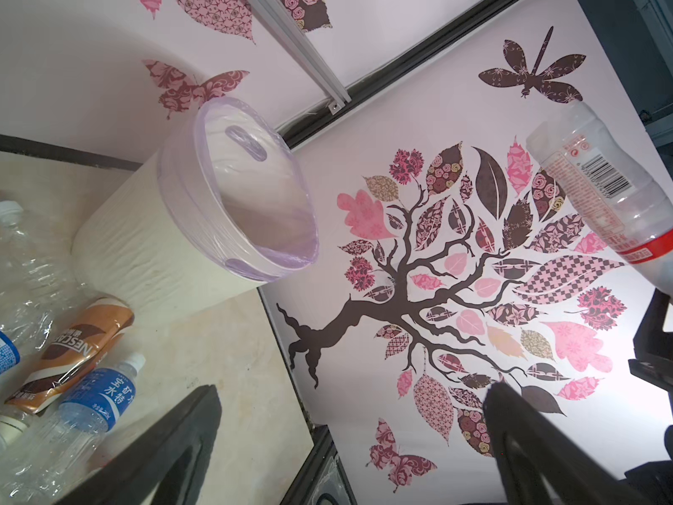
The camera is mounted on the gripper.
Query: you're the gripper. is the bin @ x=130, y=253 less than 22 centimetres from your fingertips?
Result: no
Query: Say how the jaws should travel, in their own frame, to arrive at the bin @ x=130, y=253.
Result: left by 29.1 centimetres, down by 9.6 centimetres and forward by 27.1 centimetres
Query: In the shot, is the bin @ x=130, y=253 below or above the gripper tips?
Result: above
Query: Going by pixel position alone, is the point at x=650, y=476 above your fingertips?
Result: no
